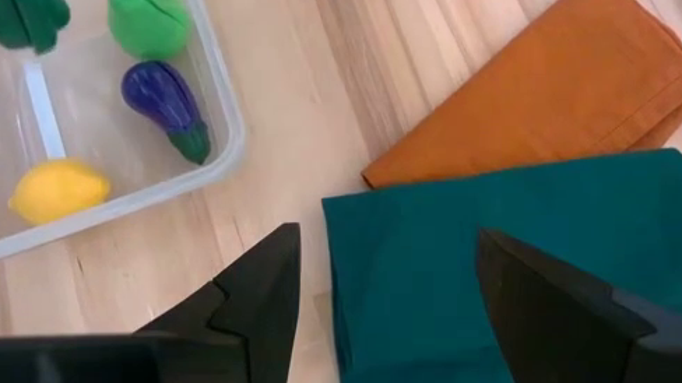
Question: Up or down in the image: which way must the orange cloth at (x=589, y=90) move to reach the dark green cloth at (x=611, y=211)?
Answer: down

Question: what side of the orange cloth at (x=589, y=90) is the gripper on, horizontally speaking, in this image?
Answer: left

Question: Which way — right or left — should the gripper move to back off from the yellow lemon?
Answer: right

Question: Up or down in the image: which way must the orange cloth at (x=589, y=90) move to reach the yellow lemon?
Answer: down

